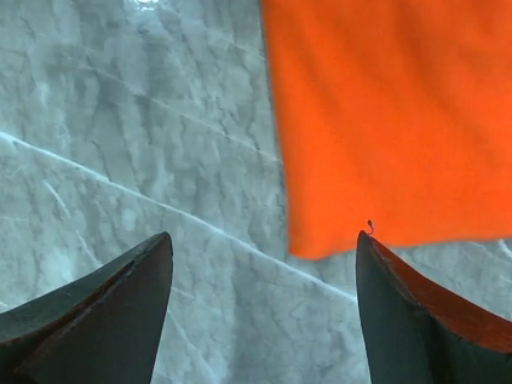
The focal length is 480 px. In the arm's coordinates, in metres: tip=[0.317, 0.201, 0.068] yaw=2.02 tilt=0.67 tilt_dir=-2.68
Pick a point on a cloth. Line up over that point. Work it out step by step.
Cloth: pixel (460, 45)
Where the gripper would land: (268, 204)
Error right in the picture ≈ 0.072 m
Error up in the picture ≈ 0.065 m
Picture right, in the arm's axes = (cos(yaw), sin(yaw)) = (cos(2.02), sin(2.02)) = (-0.434, 0.901)
Picture up, in the arm's axes = (-sin(yaw), cos(yaw)) = (-0.901, -0.434)
Move = error right * picture right + error up * picture up = 0.072 * (-0.434, 0.901) + 0.065 * (-0.901, -0.434) = (-0.090, 0.037) m
Target = tip + move = (0.317, 0.201) + (-0.090, 0.037) = (0.227, 0.238) m
Distance to move = sqrt((-0.090)^2 + 0.037^2) = 0.097 m
Lined up before the move (within 0.02 m)? 0.097 >= 0.02, so no
